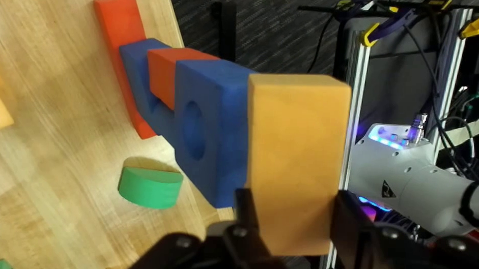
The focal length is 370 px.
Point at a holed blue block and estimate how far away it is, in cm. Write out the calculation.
Location: (210, 147)
Opposite edges: (205, 197), (215, 60)
Span in the image = sqrt((215 - 205)**2 + (197 - 60)**2) = 137 px
True span ~ 8.8 cm
Distance = focal length * true span / span in the image = 370 * 8.8 / 137 = 23.8 cm
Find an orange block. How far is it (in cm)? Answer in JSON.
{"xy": [162, 57], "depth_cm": 28.0}
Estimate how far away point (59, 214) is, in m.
0.470
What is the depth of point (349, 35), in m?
0.697
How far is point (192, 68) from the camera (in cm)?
22.7
